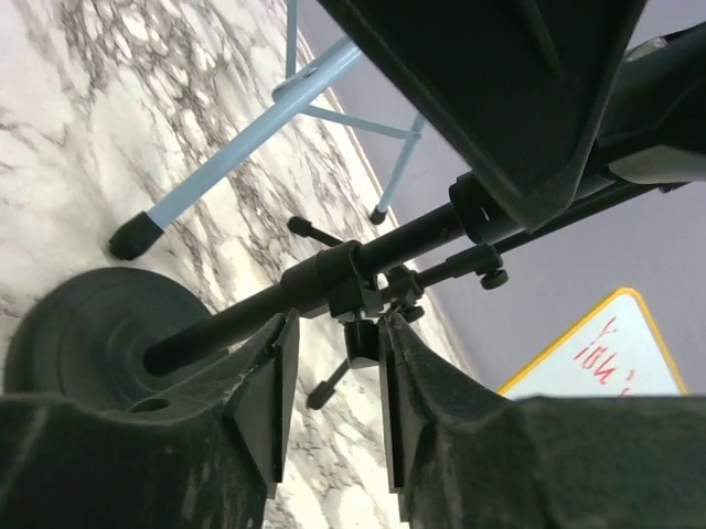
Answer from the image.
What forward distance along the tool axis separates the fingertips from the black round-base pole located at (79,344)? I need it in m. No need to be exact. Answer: 0.02
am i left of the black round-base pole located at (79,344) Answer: no
